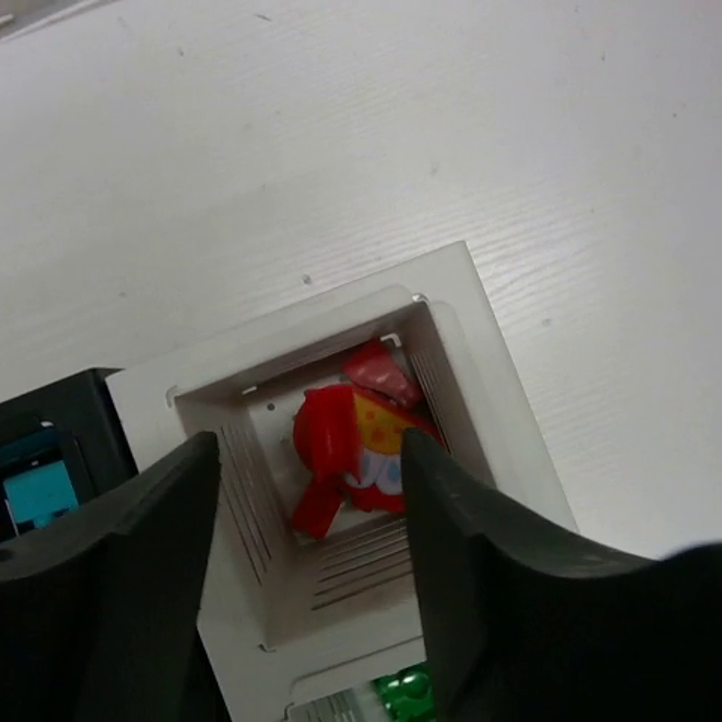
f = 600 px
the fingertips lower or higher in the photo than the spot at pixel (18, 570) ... higher
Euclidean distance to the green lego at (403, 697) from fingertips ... 0.153 m
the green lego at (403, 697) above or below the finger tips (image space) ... below
